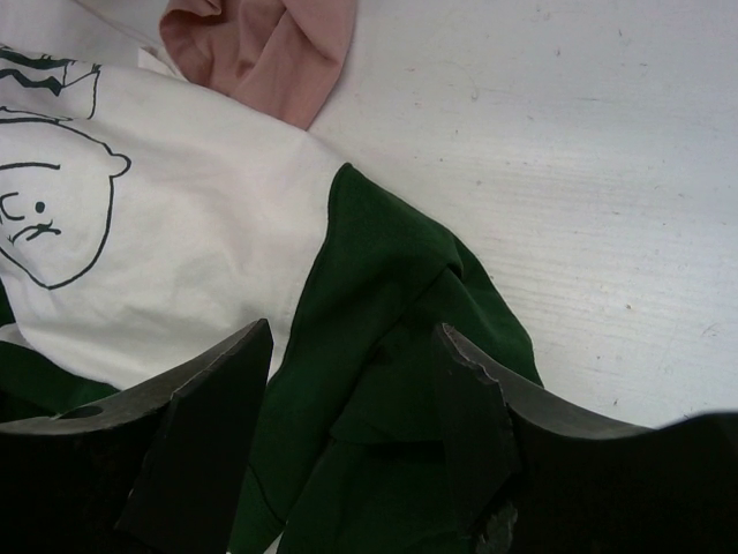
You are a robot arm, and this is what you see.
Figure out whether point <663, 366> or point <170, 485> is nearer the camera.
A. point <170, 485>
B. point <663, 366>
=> A. point <170, 485>
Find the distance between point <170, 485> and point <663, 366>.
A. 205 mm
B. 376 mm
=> A. 205 mm
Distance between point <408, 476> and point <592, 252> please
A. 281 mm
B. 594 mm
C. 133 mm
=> C. 133 mm
